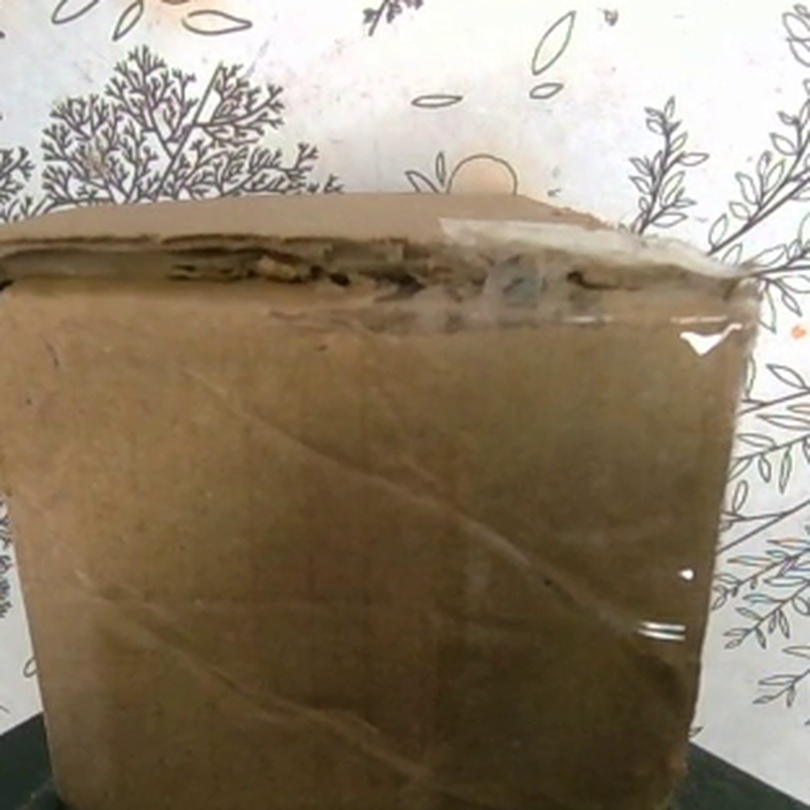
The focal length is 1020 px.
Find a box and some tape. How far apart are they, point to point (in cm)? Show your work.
Box: at (367, 632), depth ≈ 7.4 cm
Tape: at (585, 273), depth ≈ 6.7 cm
Offset across the image ≈ 2.8 cm
Depth offset = 7.4 - 6.7 = 0.7 cm
Straight-line distance = √(offset across the image² + depth offset²) = √(2.8² + 0.7²) = 2.9 cm
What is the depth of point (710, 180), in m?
0.149
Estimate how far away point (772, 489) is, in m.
0.165
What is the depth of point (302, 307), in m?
0.066
